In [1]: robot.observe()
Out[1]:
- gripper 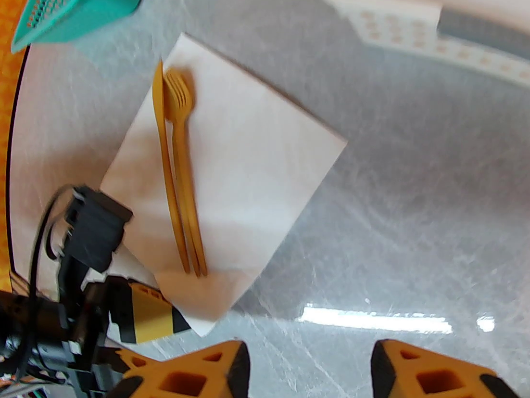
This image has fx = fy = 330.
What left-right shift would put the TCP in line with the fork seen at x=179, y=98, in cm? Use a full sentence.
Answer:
With respect to the gripper tips, the lateral displacement of the fork seen at x=179, y=98 is 10.8 centimetres left.
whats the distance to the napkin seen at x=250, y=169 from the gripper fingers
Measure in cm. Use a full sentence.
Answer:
The gap from the gripper tips to the napkin seen at x=250, y=169 is around 16.9 centimetres.
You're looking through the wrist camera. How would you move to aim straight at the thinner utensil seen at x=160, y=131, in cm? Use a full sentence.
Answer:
For the TCP to aim directly at the thinner utensil seen at x=160, y=131, the required in-plane correction is 12.7 centimetres left and 0.7 centimetres up.
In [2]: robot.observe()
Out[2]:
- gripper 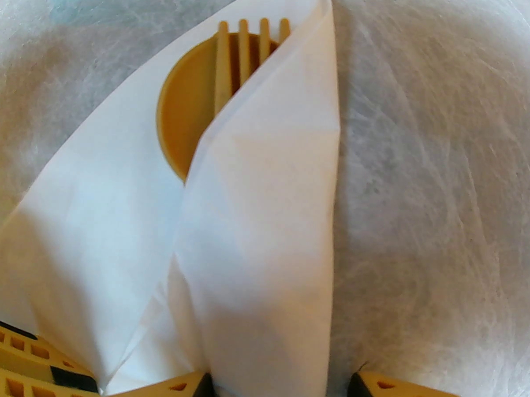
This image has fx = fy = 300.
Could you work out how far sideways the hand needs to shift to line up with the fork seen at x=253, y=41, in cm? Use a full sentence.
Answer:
Compared with the fingertips, the fork seen at x=253, y=41 sits off to the side by 0.8 centimetres left.
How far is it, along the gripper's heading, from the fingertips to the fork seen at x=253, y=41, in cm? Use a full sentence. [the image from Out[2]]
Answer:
The fork seen at x=253, y=41 lies ahead of the gripper tips, along the gripper axis, by 3.3 centimetres.
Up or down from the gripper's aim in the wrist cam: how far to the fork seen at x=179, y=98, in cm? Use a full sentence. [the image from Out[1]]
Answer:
The end-effector-frame vertical offset from the gripper line to the fork seen at x=179, y=98 comes out to 3.3 centimetres up.
